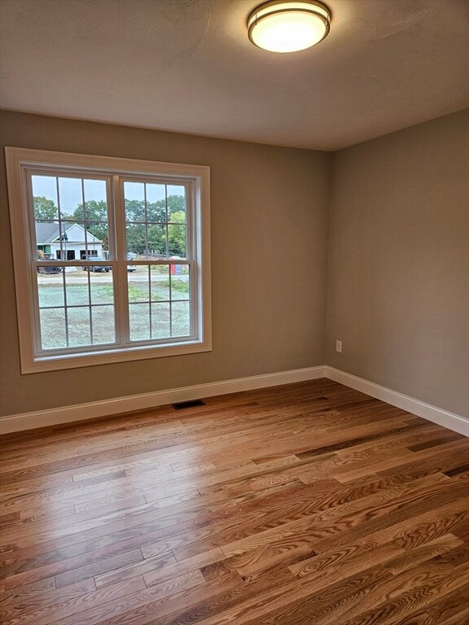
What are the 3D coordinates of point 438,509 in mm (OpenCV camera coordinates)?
(1150, 1114, 2205)

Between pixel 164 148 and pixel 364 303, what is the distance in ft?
7.97

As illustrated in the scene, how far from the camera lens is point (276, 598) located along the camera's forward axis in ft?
5.42

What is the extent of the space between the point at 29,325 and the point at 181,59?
89.1 inches

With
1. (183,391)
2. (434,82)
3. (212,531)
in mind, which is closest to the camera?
(212,531)

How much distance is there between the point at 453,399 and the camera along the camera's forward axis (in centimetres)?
318

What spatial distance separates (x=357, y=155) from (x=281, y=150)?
764mm

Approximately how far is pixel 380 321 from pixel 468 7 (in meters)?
2.56

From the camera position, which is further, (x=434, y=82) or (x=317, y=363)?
(x=317, y=363)

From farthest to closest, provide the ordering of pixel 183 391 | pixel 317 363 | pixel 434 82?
pixel 317 363
pixel 183 391
pixel 434 82

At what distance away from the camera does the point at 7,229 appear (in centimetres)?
301

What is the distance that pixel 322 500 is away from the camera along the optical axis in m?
2.31

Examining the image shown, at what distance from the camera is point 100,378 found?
11.4 feet

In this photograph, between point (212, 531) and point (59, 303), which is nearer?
point (212, 531)

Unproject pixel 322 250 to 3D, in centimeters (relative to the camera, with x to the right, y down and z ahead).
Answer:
(99, -70, 438)

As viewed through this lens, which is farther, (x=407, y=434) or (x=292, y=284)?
(x=292, y=284)

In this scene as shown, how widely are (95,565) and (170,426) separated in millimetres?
1471

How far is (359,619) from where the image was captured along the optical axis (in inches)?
61.4

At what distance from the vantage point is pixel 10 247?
303 centimetres

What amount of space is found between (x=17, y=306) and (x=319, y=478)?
102 inches

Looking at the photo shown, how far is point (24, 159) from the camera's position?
9.80ft

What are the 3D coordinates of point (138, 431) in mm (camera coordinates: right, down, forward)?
(-782, 975, 3195)

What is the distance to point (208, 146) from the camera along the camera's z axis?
3625 millimetres
